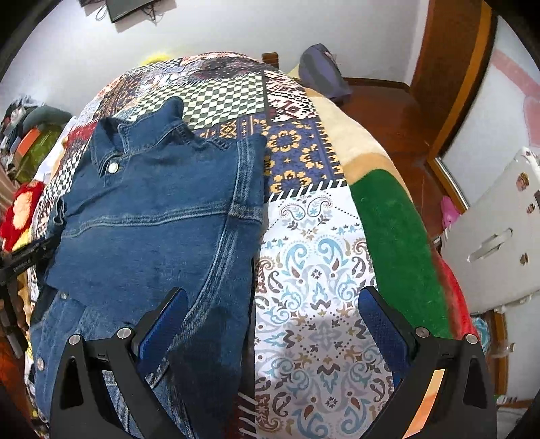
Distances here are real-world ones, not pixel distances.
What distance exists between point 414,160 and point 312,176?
43.90 inches

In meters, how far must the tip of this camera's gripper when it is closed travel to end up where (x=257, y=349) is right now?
0.052

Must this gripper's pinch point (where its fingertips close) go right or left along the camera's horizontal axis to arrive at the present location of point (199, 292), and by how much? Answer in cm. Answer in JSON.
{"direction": "left", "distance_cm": 5.6}

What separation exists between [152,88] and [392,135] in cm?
127.9

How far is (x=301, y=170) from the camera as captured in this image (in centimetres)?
21.5

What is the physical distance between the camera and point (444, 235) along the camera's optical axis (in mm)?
625

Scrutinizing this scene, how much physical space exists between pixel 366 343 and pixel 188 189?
212mm

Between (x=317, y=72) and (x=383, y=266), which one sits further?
(x=317, y=72)

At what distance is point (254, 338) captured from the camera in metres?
0.138

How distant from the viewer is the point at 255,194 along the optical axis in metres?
0.186

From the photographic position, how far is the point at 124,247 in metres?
0.169

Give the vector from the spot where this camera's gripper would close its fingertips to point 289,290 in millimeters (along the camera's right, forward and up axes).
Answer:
(12, 30, -13)

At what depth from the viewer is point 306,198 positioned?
7.70 inches

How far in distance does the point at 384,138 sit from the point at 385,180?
114.3 cm

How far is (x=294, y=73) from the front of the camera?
117.5 cm

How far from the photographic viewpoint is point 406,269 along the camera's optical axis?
0.436 ft

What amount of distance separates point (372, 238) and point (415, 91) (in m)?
2.096

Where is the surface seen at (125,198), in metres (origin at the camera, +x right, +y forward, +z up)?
(-0.183, 0.209, 0.036)

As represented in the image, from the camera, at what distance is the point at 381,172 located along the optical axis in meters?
0.181

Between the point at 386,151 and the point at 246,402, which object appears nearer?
the point at 246,402

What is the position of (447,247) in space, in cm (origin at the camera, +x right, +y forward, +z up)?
(68.4, 59.7, -7.8)

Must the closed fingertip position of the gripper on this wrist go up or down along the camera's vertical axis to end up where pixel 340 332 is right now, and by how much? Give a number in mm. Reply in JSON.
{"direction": "down", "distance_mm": 39}

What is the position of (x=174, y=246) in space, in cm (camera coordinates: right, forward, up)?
(-8.5, 16.5, -1.6)

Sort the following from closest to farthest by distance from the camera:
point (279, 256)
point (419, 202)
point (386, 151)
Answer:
point (279, 256)
point (419, 202)
point (386, 151)

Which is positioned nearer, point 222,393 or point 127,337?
point 127,337

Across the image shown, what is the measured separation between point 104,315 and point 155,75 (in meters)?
0.692

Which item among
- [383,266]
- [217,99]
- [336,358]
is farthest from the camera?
[217,99]
